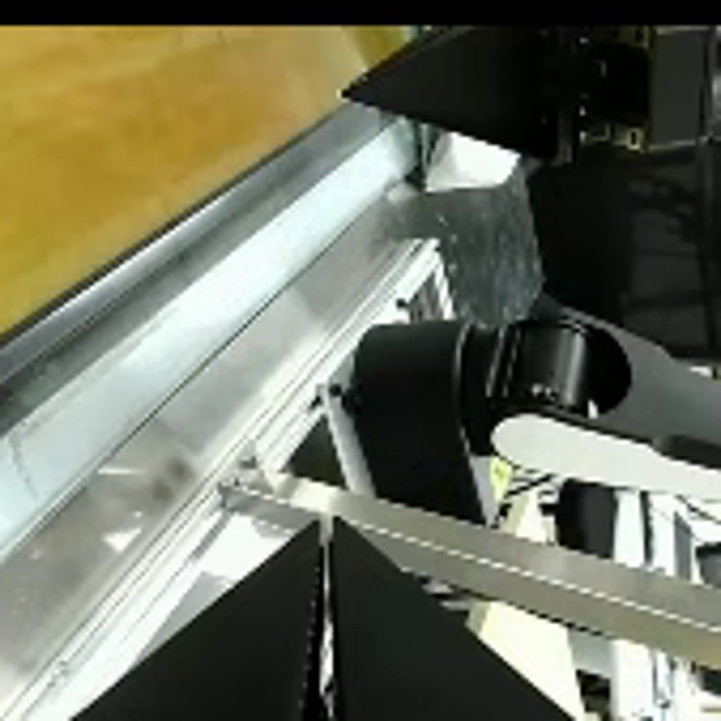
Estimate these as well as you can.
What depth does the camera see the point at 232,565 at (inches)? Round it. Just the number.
20
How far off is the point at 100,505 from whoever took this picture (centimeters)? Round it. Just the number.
45
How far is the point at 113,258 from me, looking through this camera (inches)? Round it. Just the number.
19
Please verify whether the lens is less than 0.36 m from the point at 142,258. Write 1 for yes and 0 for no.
0
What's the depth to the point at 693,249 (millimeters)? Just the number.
1495
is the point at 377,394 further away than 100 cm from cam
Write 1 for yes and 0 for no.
0
